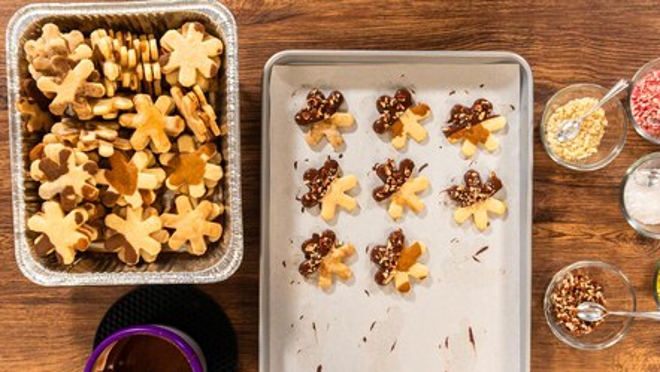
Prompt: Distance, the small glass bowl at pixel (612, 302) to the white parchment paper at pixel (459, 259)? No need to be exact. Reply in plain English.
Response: Roughly 194 mm.

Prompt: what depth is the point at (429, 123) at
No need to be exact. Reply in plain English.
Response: About 1109 mm from the camera.

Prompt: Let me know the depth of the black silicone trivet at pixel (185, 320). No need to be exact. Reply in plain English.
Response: 1093 mm from the camera.

